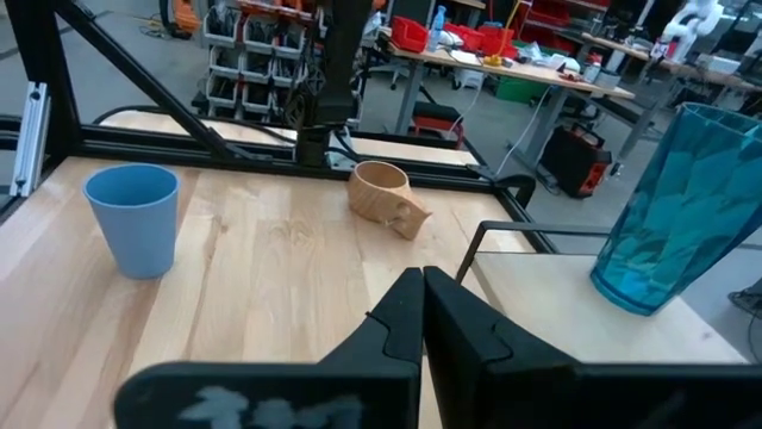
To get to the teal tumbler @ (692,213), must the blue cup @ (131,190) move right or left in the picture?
Right
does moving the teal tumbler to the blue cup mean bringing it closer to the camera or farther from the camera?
Farther
